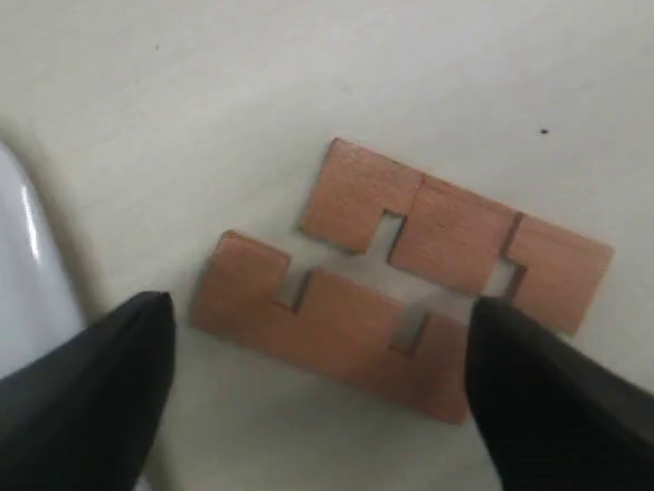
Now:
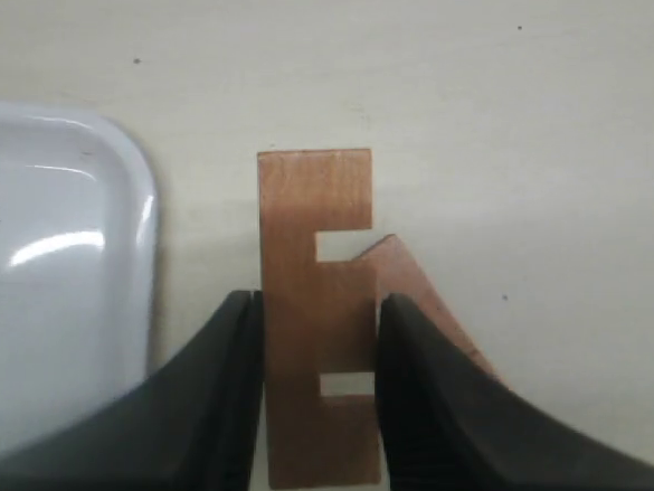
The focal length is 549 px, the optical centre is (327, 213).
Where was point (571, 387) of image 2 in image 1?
out of view
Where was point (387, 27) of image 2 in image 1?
out of view
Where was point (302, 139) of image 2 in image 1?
[185, 20]
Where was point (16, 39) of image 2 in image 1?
out of view
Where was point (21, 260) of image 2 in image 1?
out of view
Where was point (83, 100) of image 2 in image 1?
out of view
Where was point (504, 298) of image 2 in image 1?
[539, 128]
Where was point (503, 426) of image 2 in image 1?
on the gripper
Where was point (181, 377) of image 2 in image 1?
on the gripper
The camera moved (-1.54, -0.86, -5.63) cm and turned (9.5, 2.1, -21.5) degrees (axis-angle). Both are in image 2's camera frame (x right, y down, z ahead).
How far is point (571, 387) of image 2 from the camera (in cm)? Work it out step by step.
Match in image 1: out of view, so can't triangulate
Depth by eye: about 19.5 cm
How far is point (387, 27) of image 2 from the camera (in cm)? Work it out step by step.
Match in image 1: out of view, so can't triangulate
Depth by eye: about 20.2 cm
